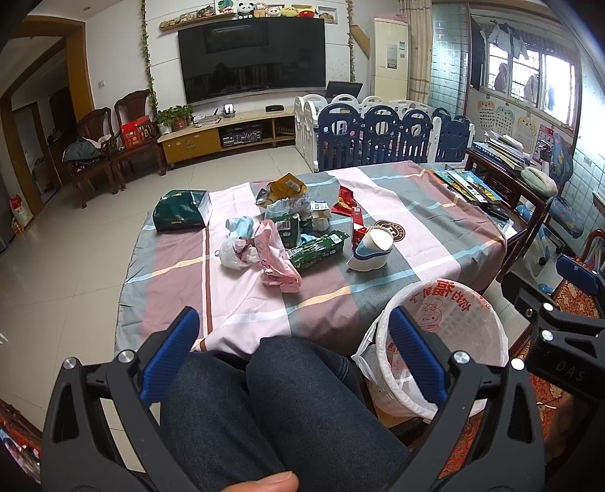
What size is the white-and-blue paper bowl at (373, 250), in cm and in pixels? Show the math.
True size ~ 9.7 cm
Opposite edges: (360, 271), (387, 229)
Size in the image = sqrt((387 - 360)**2 + (271 - 229)**2) = 50 px
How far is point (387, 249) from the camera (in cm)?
39.6
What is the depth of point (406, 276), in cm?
43.2
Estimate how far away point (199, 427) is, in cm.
17.6
